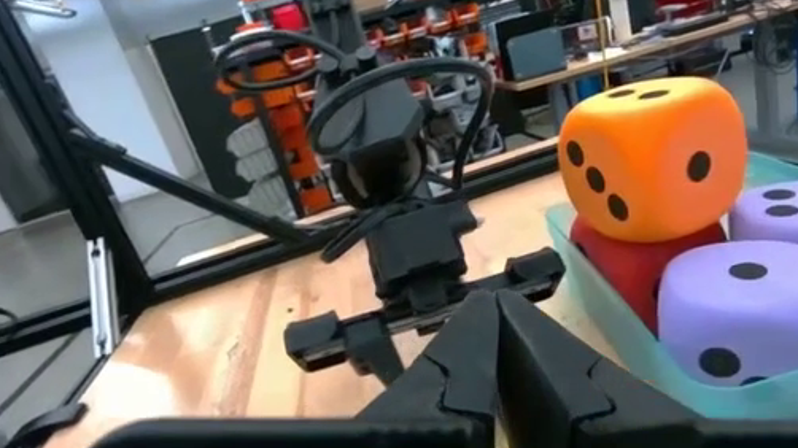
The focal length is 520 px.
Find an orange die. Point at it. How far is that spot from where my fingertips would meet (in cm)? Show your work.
Where the fingertips would meet: pixel (491, 310), depth: about 10.9 cm
Orange die: pixel (652, 135), depth: about 26.9 cm
Ahead = object depth - fingertip depth = 26.9 - 10.9 = 16.0 cm
Right of the fingertips: about 9.9 cm
Down from the fingertips: about -6.4 cm
Distance = sqrt(ahead^2 + right^2 + down^2) = sqrt(16.0^2 + 9.9^2 + (-6.4)^2) = 19.9 cm
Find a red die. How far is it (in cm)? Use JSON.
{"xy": [631, 262], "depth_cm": 30.1}
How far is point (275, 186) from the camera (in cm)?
270.2
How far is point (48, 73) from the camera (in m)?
0.599
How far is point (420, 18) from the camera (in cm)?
211.5
